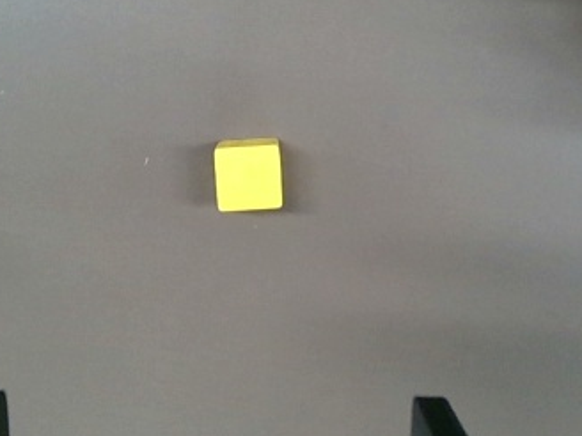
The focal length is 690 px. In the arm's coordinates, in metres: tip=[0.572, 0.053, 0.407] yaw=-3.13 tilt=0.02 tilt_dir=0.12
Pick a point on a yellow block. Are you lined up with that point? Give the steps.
Yellow block: pixel (247, 165)
Going straight down, the gripper lands at: (253, 187)
Offset right in the image ≈ -0.005 m
Offset up in the image ≈ 0.016 m
Image right, in the arm's axes = (cos(yaw), sin(yaw)) = (cos(-3.13), sin(-3.13)) = (-1.000, -0.012)
Image up, in the arm's axes = (-sin(yaw), cos(yaw)) = (0.012, -1.000)
Move = offset right · image right + offset up · image up = -0.005 · (-1.000, -0.012) + 0.016 · (0.012, -1.000) = (0.005, -0.016) m
Goal = tip + move = (0.572, 0.053) + (0.005, -0.016) = (0.577, 0.037) m
Distance to move = √(0.005² + (-0.016)²) = 0.017 m
Lined up (within 0.02 m)? 0.017 < 0.02, so yes
